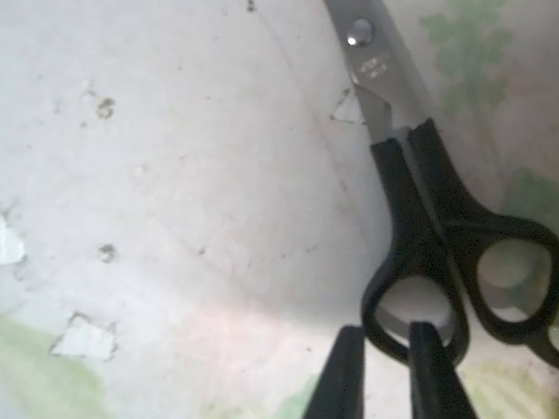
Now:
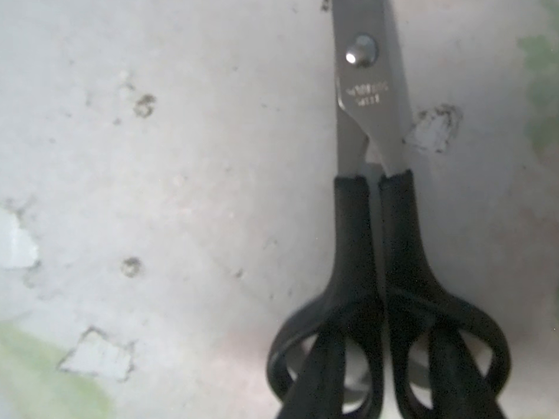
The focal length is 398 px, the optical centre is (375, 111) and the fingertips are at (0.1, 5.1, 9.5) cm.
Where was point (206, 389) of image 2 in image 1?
[184, 361]
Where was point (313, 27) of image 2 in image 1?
[243, 26]
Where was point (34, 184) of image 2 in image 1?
[16, 187]
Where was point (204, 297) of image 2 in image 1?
[173, 275]
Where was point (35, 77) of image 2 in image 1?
[10, 93]
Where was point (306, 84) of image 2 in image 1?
[242, 75]
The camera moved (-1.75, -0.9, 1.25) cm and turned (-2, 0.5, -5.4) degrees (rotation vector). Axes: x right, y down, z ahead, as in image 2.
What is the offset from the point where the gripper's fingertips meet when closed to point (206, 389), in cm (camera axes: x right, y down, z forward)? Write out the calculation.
Same point in image 1: (184, 361)
Lens distortion: small
Corrected for the turn = (184, 361) rotated by (2, -0.5, 5.4) degrees = (162, 324)
Parallax in y = 324 - 389 = -65 px
Pixels from centre = 324 - 111 = 213 px
Depth = (focal length * move down - pixels from centre * move ahead) / parallax = (398 * (-0.9) - 213 * 1.25) / (-65) = (-358.2 - 266.25) / (-65) = -624.45 / (-65) = 9.6 cm
Right of the camera: about -4.1 cm
Down from the camera: about 6.2 cm
From the fingertips = (right, down, depth) - fingertips = (-4.1, 6.2, 9.6) - (0.1, 5.1, 9.5) = (-4.2, 1.1, 0.1) cm
Is that point where the fingertips would close? maybe
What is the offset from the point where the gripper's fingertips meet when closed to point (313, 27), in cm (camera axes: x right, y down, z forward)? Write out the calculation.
Same point in image 1: (243, 26)
Lens distortion: small
Corrected for the turn = (243, 26) rotated by (2, -0.5, 5.4) degrees = (247, -1)
Parallax in x = 247 - 313 = -66 px
Pixels from centre = 247 - 375 = -128 px
Depth = (focal length * move right - pixels from centre * move ahead) / parallax = (398 * (-1.75) - (-128) * 1.25) / (-66) = (-696.5 - (-160)) / (-66) = -536.5 / (-66) = 8.1 cm
Right of the camera = (x - centre x) * depth / focal length = (313 - 375) * 8.1 / 398 = -1.3 cm
Down from the camera = (y - centre y) * depth / focal length = (27 - 111) * 8.1 / 398 = -1.7 cm
From the fingertips = (right, down, depth) - fingertips = (-1.3, -1.7, 8.1) - (0.1, 5.1, 9.5) = (-1.4, -6.8, -1.4) cm
Is that point where the fingertips would close? no
